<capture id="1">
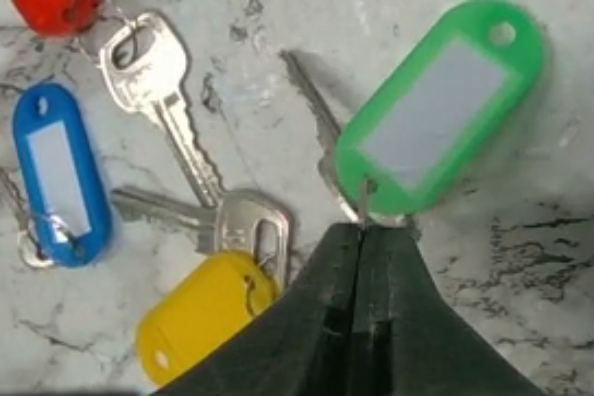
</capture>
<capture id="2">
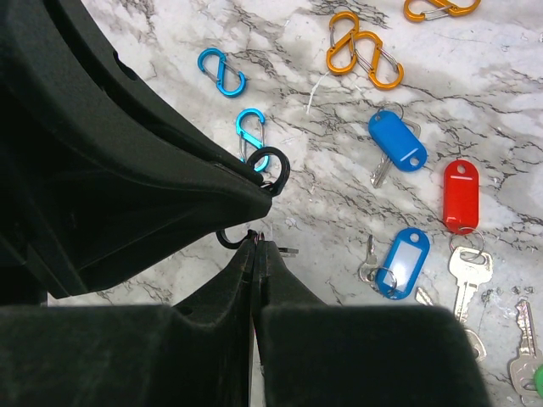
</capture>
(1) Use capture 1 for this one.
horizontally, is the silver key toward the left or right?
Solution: Left.
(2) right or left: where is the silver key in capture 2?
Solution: Right.
